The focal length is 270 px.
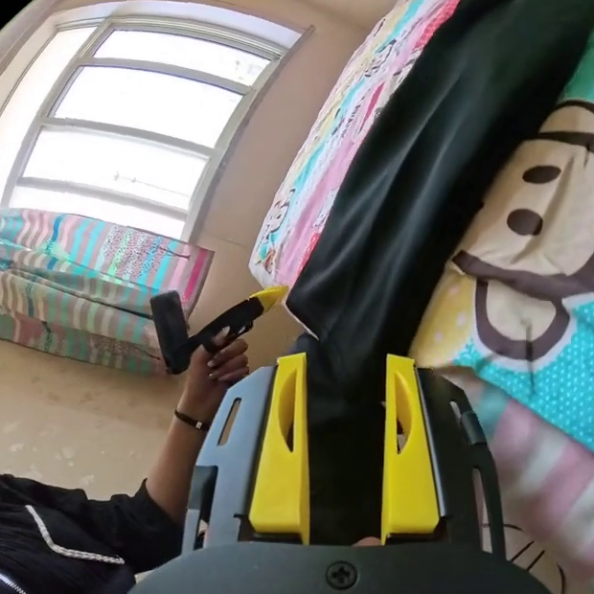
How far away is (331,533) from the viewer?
0.639 ft

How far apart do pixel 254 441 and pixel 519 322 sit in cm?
11.8

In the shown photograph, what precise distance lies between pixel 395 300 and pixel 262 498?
0.13 meters

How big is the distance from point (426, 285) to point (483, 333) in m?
0.05

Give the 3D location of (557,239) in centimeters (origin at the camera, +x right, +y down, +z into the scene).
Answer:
(11.4, -3.5, 8.6)

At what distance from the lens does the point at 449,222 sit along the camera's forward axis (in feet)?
0.48

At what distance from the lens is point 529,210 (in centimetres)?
10.4

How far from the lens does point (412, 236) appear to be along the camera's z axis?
0.15 m

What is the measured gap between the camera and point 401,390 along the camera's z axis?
0.09 meters

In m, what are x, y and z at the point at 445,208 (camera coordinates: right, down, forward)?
(0.084, -0.057, 0.142)

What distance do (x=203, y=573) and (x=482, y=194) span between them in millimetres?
206

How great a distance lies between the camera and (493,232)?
12.1 cm

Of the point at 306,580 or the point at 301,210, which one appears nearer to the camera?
the point at 306,580

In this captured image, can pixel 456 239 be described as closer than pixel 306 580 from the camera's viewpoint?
No

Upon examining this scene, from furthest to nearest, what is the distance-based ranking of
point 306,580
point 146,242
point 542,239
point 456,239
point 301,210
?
point 146,242, point 301,210, point 456,239, point 542,239, point 306,580

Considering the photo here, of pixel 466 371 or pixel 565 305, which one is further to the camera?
pixel 466 371

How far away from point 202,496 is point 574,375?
0.13 metres

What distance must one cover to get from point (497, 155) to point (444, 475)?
0.594 ft

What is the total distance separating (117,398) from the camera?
0.96 metres

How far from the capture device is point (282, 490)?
58 mm

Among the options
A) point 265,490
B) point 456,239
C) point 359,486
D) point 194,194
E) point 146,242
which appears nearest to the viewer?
point 265,490

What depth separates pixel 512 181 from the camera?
120mm

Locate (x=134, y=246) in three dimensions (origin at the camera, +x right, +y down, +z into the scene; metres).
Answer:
(-0.687, -0.244, 1.065)
